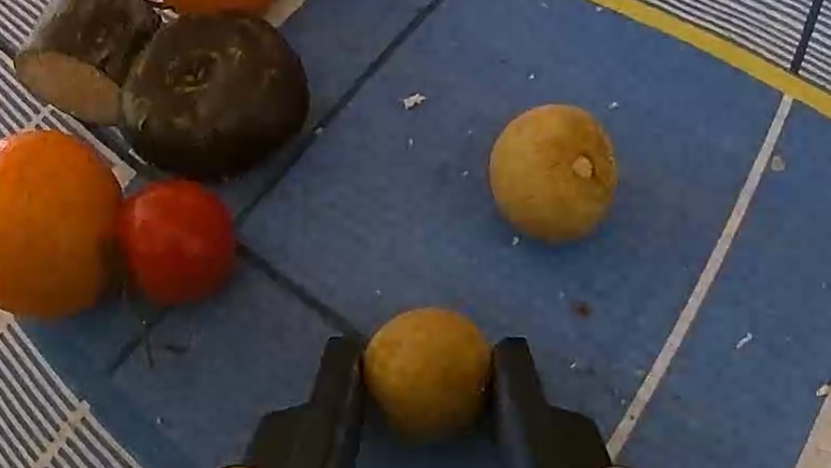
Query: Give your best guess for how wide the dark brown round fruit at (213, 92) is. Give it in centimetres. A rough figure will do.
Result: 4 cm
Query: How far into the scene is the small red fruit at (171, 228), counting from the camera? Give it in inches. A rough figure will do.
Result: 5 in
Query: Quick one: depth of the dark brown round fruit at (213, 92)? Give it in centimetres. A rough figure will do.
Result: 14 cm
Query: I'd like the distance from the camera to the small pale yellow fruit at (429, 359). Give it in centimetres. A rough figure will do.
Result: 11 cm
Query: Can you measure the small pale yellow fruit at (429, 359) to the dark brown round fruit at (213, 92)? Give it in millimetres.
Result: 76 mm
